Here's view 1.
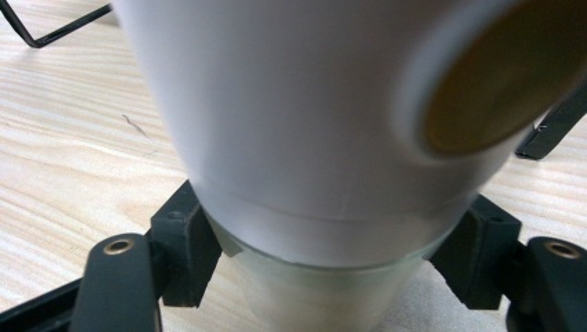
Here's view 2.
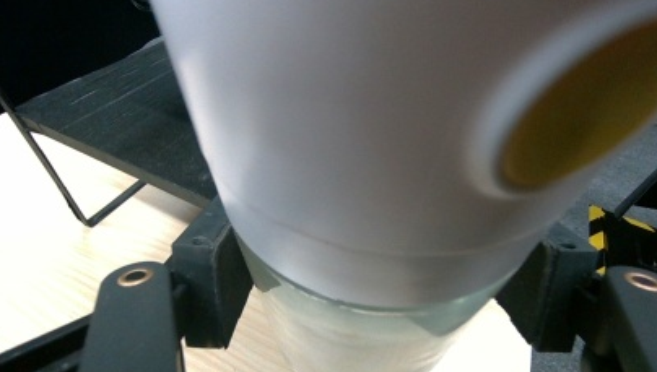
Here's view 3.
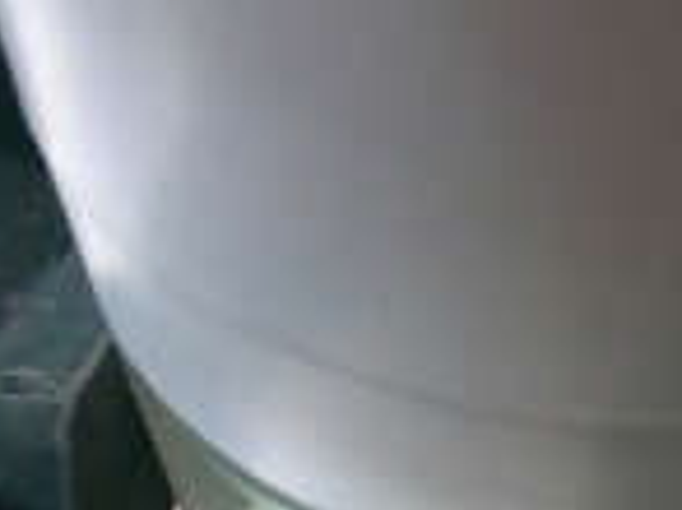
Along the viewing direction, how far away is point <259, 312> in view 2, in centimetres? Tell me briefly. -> About 36.1cm from the camera.
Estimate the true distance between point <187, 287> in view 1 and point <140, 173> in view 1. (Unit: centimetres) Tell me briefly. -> They're about 11.6cm apart.
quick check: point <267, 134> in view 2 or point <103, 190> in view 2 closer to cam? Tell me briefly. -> Going with point <267, 134> in view 2.
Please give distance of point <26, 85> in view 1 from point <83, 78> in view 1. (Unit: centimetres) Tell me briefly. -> I'd say 4.1cm.
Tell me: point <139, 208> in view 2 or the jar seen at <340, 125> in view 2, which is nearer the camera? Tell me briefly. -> Looks like the jar seen at <340, 125> in view 2.
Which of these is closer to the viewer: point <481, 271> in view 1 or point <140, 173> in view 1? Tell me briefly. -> Should be point <481, 271> in view 1.
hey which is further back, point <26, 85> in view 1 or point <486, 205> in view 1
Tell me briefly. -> It's point <26, 85> in view 1.
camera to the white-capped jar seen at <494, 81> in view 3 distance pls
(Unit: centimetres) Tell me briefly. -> Maybe 4.0cm.
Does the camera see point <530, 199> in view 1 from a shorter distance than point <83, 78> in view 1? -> Yes
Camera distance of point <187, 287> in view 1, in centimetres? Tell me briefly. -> I'd say 7.3cm.
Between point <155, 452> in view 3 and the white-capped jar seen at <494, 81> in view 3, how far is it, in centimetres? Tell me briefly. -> About 5.9cm, straight-line.
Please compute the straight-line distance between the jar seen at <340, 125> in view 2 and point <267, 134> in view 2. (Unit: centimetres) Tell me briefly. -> They're about 1.0cm apart.
